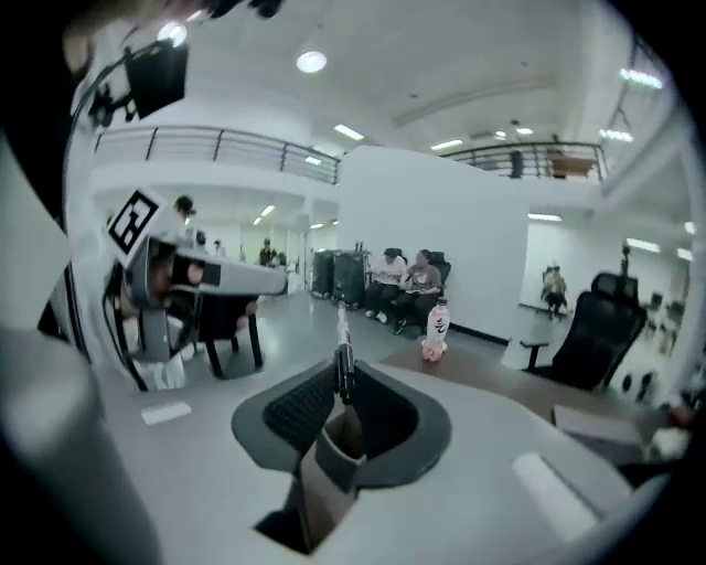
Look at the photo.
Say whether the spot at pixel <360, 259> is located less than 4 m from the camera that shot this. yes
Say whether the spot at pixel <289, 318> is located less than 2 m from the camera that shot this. no
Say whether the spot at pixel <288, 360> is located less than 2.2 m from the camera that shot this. yes
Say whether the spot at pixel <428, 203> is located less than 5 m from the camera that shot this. yes
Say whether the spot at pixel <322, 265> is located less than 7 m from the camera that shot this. yes
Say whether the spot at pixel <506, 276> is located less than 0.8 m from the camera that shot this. no
